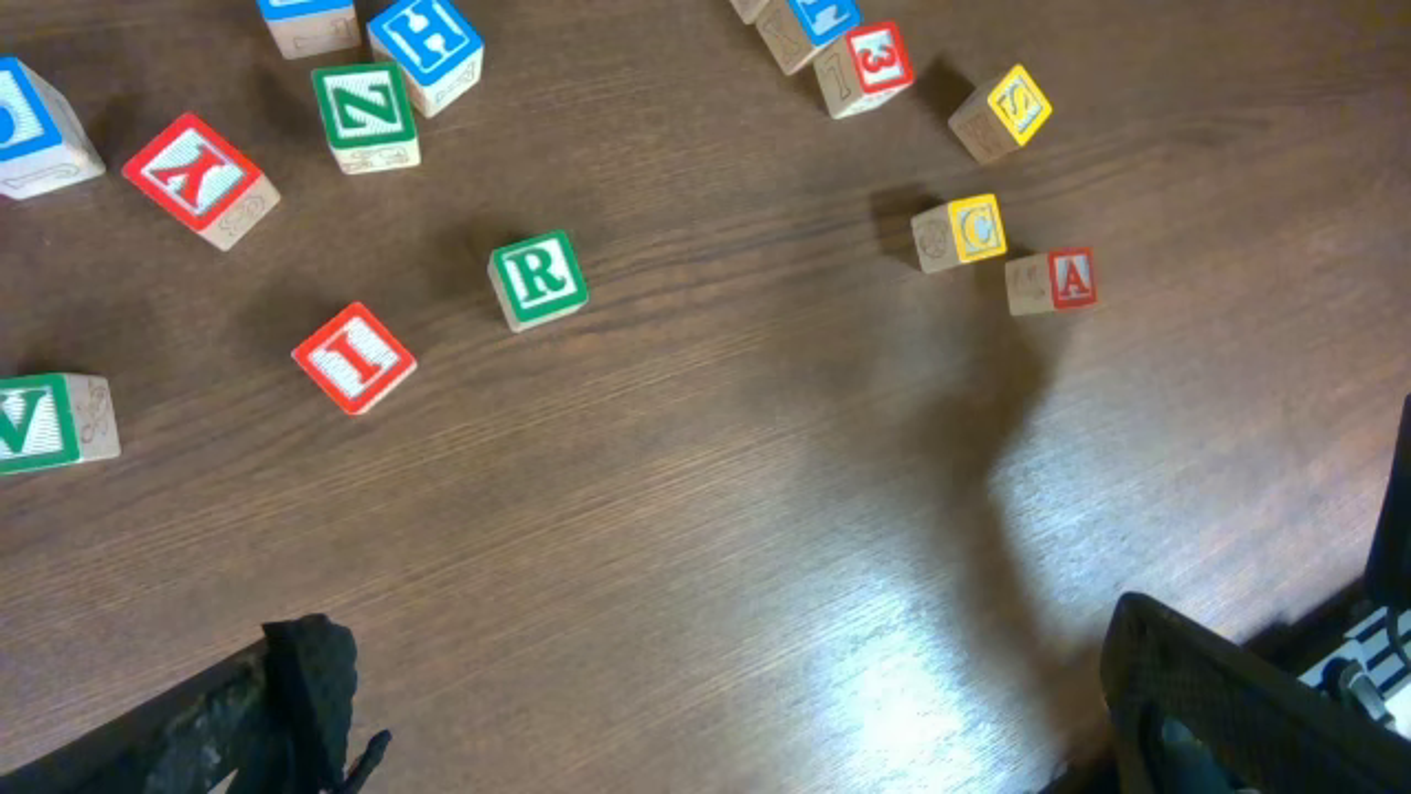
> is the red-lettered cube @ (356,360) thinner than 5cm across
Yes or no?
Yes
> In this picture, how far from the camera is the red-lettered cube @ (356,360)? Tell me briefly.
Measured from the camera, the red-lettered cube @ (356,360) is 257mm away.
